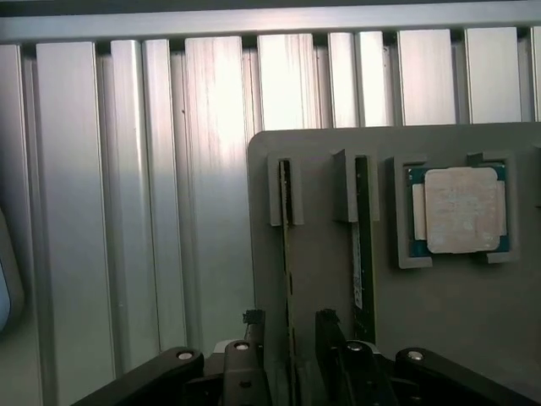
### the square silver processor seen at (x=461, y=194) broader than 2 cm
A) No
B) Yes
B

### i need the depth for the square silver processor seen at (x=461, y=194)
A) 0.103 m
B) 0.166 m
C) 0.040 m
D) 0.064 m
B

